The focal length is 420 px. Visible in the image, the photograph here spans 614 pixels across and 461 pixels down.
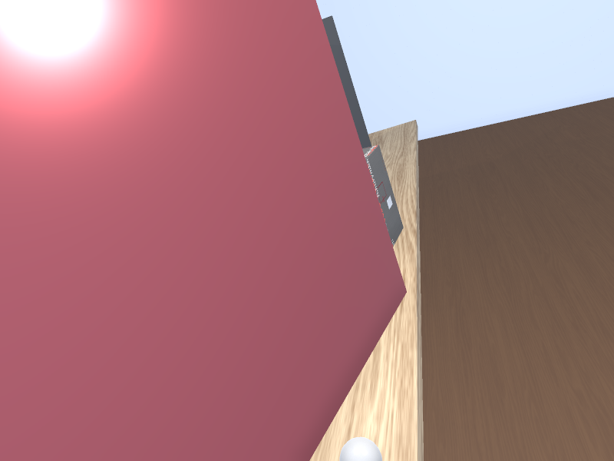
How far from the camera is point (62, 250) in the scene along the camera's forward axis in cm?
26.0

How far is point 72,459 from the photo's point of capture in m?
0.26

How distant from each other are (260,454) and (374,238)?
300mm

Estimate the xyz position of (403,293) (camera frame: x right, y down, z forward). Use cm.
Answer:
(14.5, 9.5, 63.3)

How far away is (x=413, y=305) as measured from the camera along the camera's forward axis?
0.61 metres

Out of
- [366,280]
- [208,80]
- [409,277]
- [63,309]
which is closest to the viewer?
[63,309]

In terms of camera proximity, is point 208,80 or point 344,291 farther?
point 344,291

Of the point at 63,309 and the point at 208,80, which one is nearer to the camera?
the point at 63,309

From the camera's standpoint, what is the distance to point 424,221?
233.0cm

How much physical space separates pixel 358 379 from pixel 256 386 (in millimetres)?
176

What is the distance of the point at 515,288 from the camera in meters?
1.58

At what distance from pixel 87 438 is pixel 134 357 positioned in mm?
54

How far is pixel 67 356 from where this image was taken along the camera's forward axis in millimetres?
258

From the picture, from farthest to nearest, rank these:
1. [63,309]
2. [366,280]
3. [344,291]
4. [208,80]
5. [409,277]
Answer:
[409,277] > [366,280] > [344,291] > [208,80] > [63,309]

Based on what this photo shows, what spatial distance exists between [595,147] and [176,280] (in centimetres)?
277.7

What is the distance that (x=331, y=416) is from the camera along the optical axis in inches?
18.57

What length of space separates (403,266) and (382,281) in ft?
0.46

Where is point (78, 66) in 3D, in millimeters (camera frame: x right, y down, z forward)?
(-148, -106, 273)

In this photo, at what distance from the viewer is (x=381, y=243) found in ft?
1.93

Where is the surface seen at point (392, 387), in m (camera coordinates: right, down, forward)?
(0.099, 0.181, 0.486)

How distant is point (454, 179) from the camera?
271.5cm

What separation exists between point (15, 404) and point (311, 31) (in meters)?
0.44

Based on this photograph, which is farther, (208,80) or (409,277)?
(409,277)
